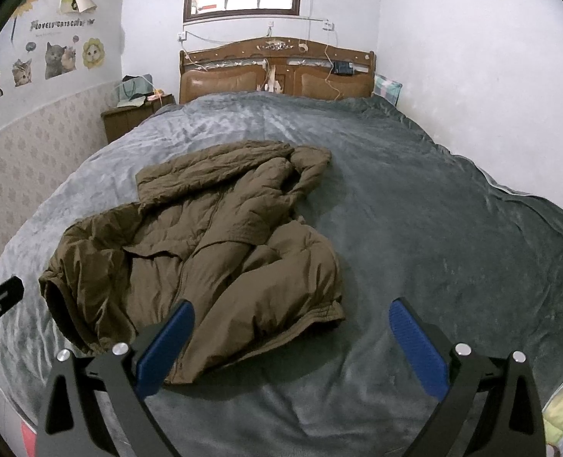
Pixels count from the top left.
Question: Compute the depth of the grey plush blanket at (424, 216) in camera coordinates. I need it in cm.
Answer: It's 52.1 centimetres away.

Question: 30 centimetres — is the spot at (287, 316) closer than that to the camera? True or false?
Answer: True

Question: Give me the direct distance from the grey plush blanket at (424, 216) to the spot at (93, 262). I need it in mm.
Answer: approx 693 millimetres

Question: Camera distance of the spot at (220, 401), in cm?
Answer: About 22.3 centimetres.

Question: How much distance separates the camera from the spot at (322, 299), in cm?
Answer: Somewhere near 28.3 centimetres.

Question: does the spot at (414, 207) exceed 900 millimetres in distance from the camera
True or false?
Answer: False

